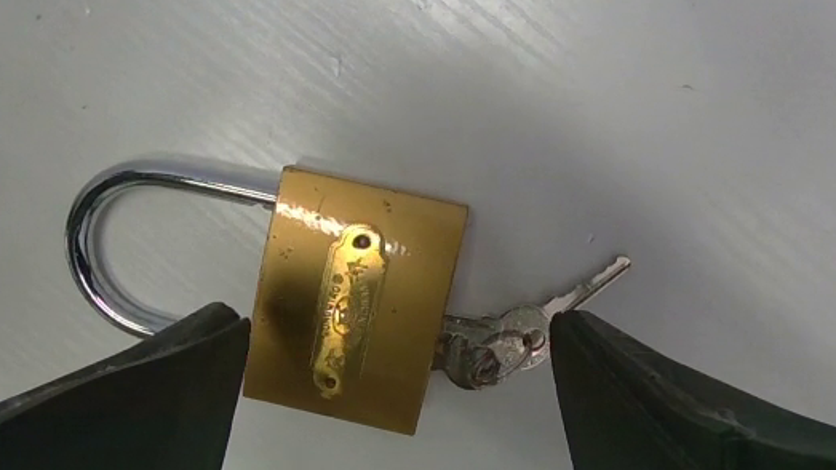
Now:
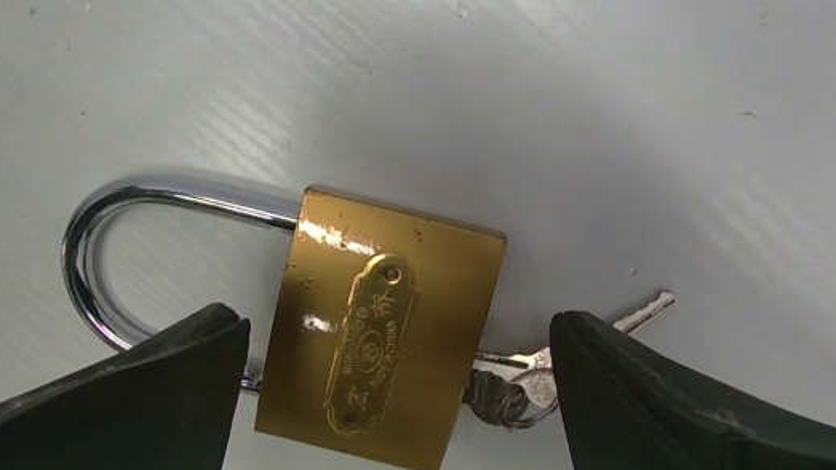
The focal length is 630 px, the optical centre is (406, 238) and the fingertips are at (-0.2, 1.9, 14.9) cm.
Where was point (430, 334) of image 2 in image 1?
[401, 298]
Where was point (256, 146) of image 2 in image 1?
[240, 131]
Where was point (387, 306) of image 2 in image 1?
[360, 272]
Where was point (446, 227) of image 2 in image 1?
[413, 198]
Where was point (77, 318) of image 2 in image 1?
[81, 299]
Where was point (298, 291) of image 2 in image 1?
[279, 260]
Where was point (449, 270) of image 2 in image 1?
[417, 238]
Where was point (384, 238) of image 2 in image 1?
[356, 210]
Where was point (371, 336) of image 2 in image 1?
[347, 300]
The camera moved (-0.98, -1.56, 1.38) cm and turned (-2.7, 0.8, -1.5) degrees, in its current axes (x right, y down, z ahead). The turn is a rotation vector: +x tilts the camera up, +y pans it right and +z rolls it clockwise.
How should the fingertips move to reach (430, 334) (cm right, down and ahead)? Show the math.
Match in image 1: (401, 298)
Lens distortion: small
Corrected for the turn = (401, 298) rotated by (2.7, -0.8, 1.5) degrees = (391, 268)
Parallax in y = 268 - 334 = -66 px
Pixels from centre = 268 - 238 = 30 px
Depth = (focal length · move down - pixels from centre · move ahead) / parallax = (630 · (-1.56) - 30 · 1.38) / (-66) = (-982.8 - 41.4) / (-66) = -1024.2 / (-66) = 15.5 cm
Right of the camera = (x - centre x) · depth / focal length = (430 - 406) · 15.5 / 630 = 0.6 cm
Down from the camera = (y - centre y) · depth / focal length = (334 - 238) · 15.5 / 630 = 2.4 cm
From the fingertips = (right, down, depth) - fingertips = (0.6, 2.4, 15.5) - (-0.2, 1.9, 14.9) = (0.8, 0.5, 0.6) cm
Would the fingertips close on that exact spot? yes
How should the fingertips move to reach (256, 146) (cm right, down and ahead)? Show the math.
Match in image 1: (240, 131)
Lens distortion: small
Corrected for the turn = (240, 131) rotated by (2.7, -0.8, 1.5) degrees = (232, 95)
Parallax in y = 95 - 146 = -51 px
Pixels from centre = 95 - 238 = -143 px
Depth = (focal length · move down - pixels from centre · move ahead) / parallax = (630 · (-1.56) - (-143) · 1.38) / (-51) = (-982.8 - (-197.34)) / (-51) = -785.46 / (-51) = 15.4 cm
Right of the camera = (x - centre x) · depth / focal length = (256 - 406) · 15.4 / 630 = -3.7 cm
Down from the camera = (y - centre y) · depth / focal length = (146 - 238) · 15.4 / 630 = -2.2 cm
From the fingertips = (right, down, depth) - fingertips = (-3.7, -2.2, 15.4) - (-0.2, 1.9, 14.9) = (-3.5, -4.1, 0.5) cm
Would the fingertips close on that exact spot? no
